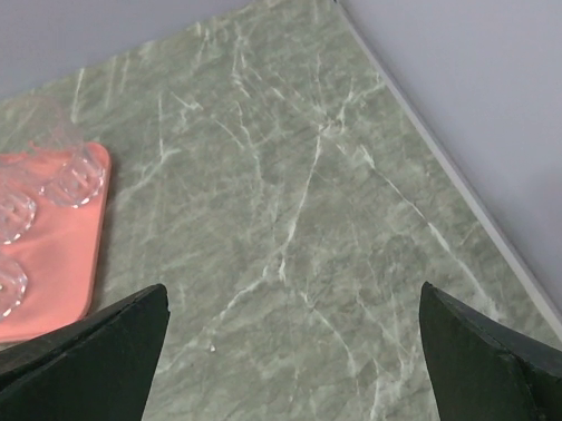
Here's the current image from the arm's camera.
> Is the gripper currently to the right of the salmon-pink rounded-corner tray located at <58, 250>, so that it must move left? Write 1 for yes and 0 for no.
1
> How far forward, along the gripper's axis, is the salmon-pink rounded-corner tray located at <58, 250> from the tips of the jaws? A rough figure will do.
~19 cm
